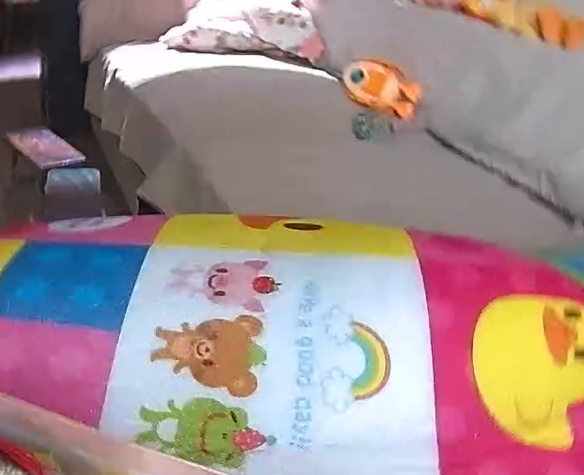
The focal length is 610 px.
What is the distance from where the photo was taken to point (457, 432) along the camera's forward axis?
0.34 meters

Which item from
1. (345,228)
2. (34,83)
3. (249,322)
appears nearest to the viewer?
(249,322)

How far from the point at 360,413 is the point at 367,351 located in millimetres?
44

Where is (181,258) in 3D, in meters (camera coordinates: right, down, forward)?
(-0.077, 0.014, 0.428)

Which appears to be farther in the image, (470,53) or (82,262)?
(470,53)

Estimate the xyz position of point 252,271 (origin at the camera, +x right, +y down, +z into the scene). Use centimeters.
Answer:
(-2.7, 2.3, 42.2)

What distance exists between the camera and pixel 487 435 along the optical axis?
0.34m

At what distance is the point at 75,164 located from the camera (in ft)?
4.63

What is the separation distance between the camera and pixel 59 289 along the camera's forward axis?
15.26 inches

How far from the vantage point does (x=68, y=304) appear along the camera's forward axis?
377mm

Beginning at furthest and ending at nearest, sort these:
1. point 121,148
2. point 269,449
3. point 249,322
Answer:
point 121,148 > point 249,322 > point 269,449

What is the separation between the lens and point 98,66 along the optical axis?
179.2cm

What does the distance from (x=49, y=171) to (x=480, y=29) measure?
1.02m

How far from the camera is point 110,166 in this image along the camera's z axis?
5.119 ft

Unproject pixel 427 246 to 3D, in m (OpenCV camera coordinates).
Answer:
(0.105, 0.004, 0.467)

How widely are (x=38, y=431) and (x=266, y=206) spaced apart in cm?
65.5

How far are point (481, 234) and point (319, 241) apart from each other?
51.2 centimetres

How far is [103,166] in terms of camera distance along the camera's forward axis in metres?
1.61

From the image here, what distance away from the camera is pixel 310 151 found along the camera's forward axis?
3.637 feet

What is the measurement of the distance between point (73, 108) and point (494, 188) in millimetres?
1577

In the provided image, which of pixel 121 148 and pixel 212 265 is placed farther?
pixel 121 148

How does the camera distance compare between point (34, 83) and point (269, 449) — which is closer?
point (269, 449)

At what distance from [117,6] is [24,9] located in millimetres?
2128
